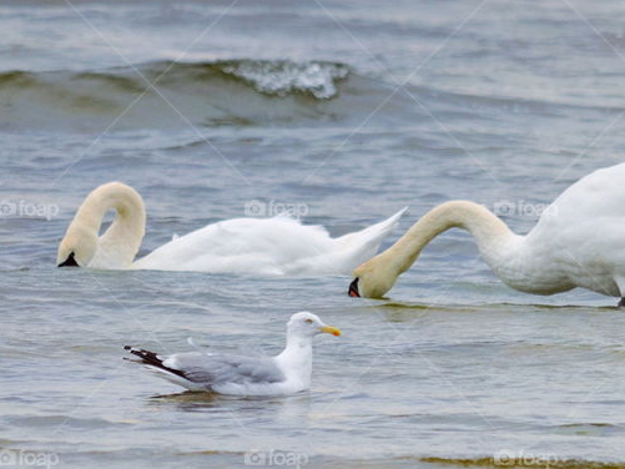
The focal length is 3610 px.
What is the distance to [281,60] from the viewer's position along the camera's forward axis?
3450cm

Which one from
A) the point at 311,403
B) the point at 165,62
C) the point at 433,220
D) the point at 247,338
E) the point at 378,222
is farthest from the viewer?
the point at 165,62

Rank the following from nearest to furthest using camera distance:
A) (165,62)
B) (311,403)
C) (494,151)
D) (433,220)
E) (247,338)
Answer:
1. (311,403)
2. (247,338)
3. (433,220)
4. (494,151)
5. (165,62)

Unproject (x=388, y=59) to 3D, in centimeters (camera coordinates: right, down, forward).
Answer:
(75, -173, 3571)

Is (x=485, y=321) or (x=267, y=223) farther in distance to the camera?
(x=267, y=223)

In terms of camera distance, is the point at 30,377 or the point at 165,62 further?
the point at 165,62

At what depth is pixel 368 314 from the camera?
1824 cm

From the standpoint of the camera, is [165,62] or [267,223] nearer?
[267,223]

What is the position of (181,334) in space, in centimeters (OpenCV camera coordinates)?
(-60, 46, 1659)

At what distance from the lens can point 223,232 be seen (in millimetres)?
20744

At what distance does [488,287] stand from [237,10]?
1923cm

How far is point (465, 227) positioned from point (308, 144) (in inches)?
387

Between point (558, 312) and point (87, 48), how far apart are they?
705 inches

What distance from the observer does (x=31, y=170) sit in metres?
27.7

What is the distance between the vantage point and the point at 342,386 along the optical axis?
570 inches

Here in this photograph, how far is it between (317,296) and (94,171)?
338 inches

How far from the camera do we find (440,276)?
21672 mm

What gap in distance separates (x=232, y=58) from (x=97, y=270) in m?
14.3

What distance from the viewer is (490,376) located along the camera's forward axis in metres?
14.8

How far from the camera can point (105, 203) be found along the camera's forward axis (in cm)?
2304

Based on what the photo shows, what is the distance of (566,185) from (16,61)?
9.17 meters

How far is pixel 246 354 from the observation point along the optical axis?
14.8 m

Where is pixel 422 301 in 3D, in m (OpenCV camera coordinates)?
(0.60, 0.36, 19.62)
